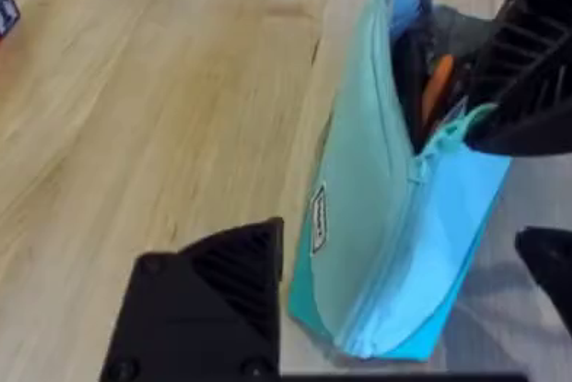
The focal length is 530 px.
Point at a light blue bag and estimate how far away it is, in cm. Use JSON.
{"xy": [399, 206], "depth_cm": 21.2}
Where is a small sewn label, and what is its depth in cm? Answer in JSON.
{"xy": [318, 203], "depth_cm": 27.1}
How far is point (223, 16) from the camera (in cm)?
41.2
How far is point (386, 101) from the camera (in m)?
0.232
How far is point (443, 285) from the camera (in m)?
0.254
